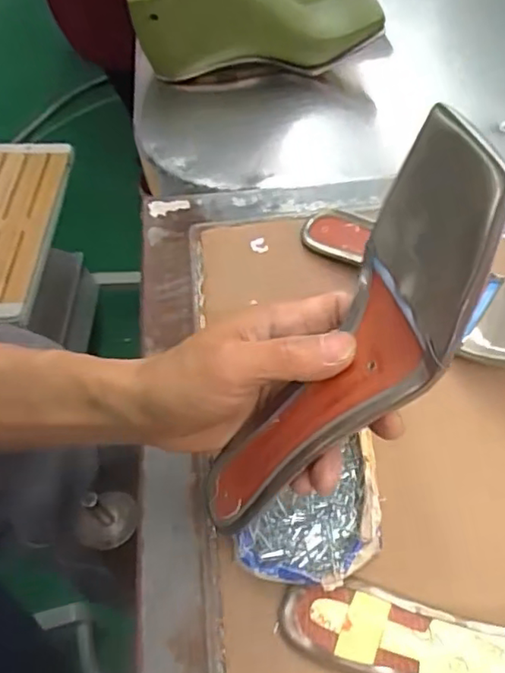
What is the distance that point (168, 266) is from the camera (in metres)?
0.481

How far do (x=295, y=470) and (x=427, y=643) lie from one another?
0.373ft

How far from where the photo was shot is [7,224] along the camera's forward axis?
1.046m

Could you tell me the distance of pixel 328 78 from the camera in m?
0.633

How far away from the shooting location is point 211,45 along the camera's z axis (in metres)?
0.624

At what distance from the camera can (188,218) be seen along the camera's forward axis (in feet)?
1.706

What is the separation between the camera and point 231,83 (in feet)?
2.156

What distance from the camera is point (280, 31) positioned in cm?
60.7

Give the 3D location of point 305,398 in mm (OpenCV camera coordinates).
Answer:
(30, 33, 287)

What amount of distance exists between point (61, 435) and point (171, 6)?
0.441 m

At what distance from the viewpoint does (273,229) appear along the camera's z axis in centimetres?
49.8

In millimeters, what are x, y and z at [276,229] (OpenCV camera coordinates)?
(28, -84, 499)

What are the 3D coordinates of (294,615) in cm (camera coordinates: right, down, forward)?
(2.5, 15.0, 29.9)

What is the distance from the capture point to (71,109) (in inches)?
78.43
